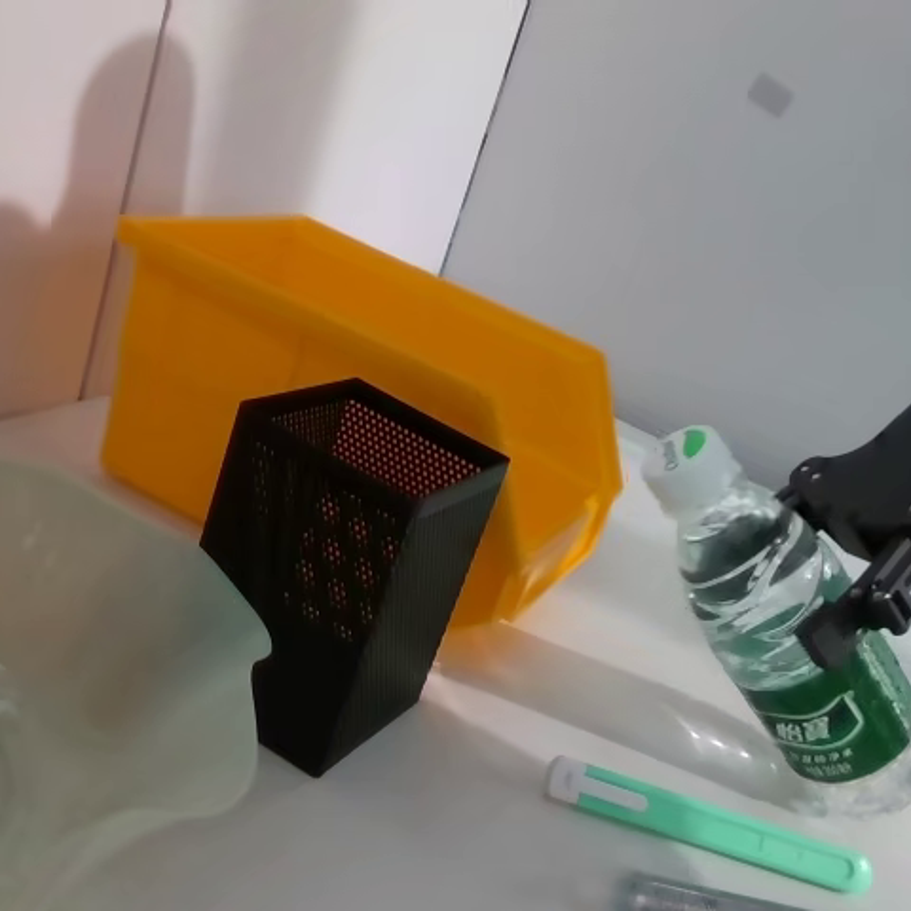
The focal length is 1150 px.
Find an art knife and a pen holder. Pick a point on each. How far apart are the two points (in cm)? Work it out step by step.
Art knife: at (708, 828), depth ≈ 42.5 cm
Pen holder: at (350, 553), depth ≈ 36.3 cm
Difference across the image ≈ 16.1 cm
Depth difference = 42.5 - 36.3 = 6.2 cm
Distance = √(difference across the image² + depth difference²) = √(16.1² + 6.2²) = 17.3 cm
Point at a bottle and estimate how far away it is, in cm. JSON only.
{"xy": [782, 634], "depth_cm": 41.6}
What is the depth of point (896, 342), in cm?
85.6
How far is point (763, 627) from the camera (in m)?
0.418
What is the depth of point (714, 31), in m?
0.845
